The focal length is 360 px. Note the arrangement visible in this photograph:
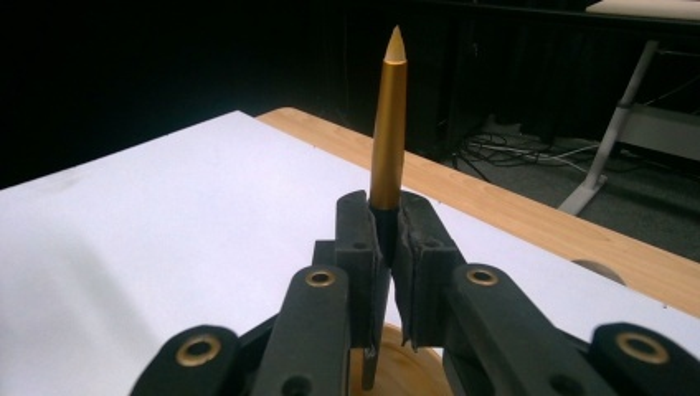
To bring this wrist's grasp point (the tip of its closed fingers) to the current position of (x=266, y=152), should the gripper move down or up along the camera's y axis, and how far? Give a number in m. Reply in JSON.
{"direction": "up", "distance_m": 0.068}

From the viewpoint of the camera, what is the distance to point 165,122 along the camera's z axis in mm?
1007

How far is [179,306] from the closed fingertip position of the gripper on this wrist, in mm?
240

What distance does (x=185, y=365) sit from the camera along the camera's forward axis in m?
0.05

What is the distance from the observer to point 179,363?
0.05 m

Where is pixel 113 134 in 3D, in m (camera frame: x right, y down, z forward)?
(-0.599, -0.161, 0.904)

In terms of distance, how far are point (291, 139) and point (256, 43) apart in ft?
2.64

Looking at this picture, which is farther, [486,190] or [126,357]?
[486,190]

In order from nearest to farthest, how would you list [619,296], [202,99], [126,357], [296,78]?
1. [126,357]
2. [619,296]
3. [202,99]
4. [296,78]

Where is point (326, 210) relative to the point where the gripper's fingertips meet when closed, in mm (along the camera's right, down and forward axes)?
(-34, 7, 270)

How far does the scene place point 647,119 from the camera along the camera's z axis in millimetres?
1293

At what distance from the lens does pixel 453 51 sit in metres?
1.38

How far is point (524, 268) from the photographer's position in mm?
310

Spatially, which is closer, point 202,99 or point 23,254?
point 23,254

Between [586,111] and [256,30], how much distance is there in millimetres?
1528

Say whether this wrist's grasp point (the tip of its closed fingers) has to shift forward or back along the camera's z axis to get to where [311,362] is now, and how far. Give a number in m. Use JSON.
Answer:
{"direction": "back", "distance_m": 0.062}

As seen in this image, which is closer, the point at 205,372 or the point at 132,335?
the point at 205,372

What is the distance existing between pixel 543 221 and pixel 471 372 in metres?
0.37

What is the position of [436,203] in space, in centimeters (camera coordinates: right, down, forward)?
(9.3, 0.6, 38.4)

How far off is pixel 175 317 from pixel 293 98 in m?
1.20

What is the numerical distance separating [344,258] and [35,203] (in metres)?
0.48

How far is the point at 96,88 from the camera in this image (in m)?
0.84

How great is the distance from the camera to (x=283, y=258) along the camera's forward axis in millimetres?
326

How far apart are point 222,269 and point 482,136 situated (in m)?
1.91

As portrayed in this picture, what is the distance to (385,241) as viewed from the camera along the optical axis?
104mm

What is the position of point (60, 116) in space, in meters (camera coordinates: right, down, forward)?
(-0.653, -0.184, 0.804)

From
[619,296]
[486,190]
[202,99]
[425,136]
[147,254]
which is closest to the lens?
[619,296]
